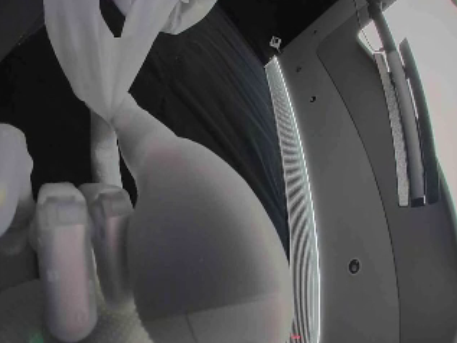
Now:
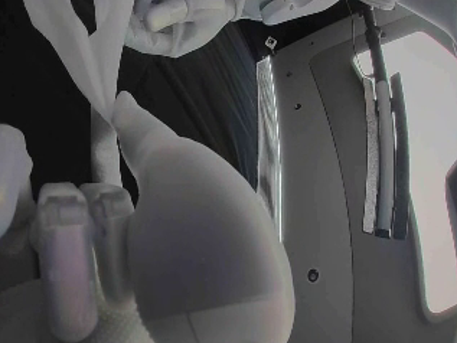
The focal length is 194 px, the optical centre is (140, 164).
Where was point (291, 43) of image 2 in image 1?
[295, 37]
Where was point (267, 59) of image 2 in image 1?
[274, 60]
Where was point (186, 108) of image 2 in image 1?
[206, 125]
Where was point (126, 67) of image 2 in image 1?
[143, 96]
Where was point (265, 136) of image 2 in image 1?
[285, 135]
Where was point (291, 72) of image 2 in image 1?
[301, 66]
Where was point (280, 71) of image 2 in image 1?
[289, 68]
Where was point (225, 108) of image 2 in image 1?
[243, 118]
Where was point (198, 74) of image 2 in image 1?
[211, 90]
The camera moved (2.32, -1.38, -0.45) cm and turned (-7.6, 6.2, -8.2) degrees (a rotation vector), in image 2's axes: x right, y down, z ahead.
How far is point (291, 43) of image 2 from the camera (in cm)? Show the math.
Match in image 1: (295, 37)
Lens distortion: too large to triangulate
Depth ≈ 182.5 cm
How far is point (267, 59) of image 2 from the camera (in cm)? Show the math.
Match in image 1: (274, 60)
Lens distortion: too large to triangulate
Depth ≈ 207.4 cm
